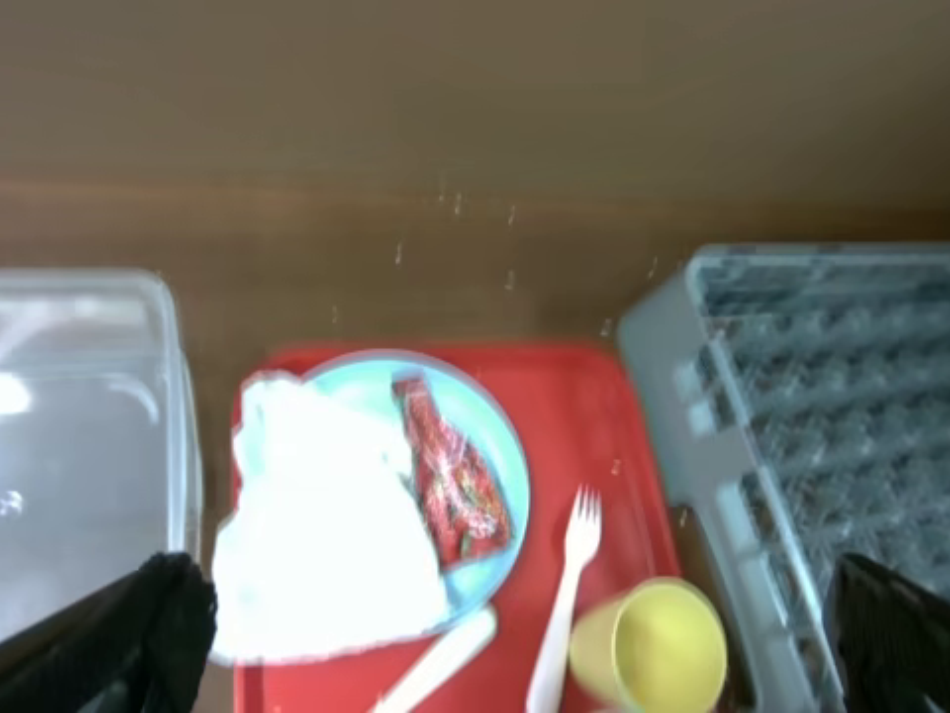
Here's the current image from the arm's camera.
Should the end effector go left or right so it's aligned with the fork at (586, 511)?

The side of the gripper that the fork at (586, 511) is on is the right.

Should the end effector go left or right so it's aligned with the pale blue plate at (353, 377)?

The side of the gripper that the pale blue plate at (353, 377) is on is the left.

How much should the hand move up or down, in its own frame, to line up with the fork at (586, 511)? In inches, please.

For the arm to point straight at the fork at (586, 511), its up/down shift in the end effector's frame is 9.4 inches down.

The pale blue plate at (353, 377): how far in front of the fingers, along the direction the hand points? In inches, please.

The fingertips would draw level with the pale blue plate at (353, 377) after a forward move of 12.7 inches.

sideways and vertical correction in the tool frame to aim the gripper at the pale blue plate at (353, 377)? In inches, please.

The in-plane displacement from the gripper axis to the pale blue plate at (353, 377) amounts to 4.5 inches left and 5.3 inches down.

